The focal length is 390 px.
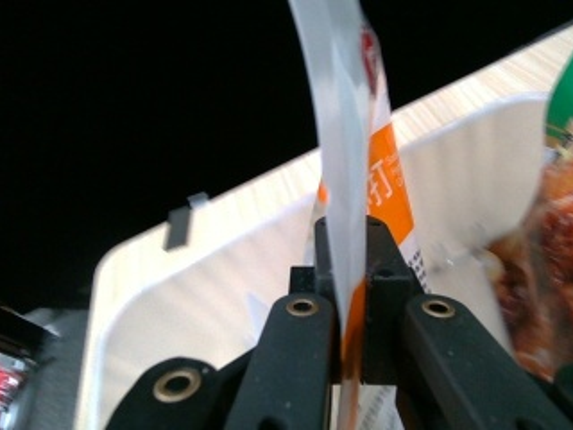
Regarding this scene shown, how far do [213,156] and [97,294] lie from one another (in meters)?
0.58

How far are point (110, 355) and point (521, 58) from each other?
36.8 cm

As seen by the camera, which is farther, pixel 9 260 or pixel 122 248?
pixel 9 260

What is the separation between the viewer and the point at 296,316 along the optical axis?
0.230 feet

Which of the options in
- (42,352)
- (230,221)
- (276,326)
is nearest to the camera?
(276,326)

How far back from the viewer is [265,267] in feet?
0.66

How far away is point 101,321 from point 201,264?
0.593 ft

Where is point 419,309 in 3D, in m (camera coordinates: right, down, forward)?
(0.024, 0.017, 0.069)

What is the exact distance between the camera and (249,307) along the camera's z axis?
217 millimetres

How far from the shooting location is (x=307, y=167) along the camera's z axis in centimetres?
33.5

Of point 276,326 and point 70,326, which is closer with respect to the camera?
point 276,326

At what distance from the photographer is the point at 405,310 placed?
7.0cm

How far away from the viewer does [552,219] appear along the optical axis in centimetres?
15.4

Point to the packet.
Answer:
(350, 135)

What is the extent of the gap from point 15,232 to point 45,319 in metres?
0.53

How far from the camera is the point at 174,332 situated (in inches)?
8.13

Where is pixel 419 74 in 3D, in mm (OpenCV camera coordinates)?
(299, -314, 852)

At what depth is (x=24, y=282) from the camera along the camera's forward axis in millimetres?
1047
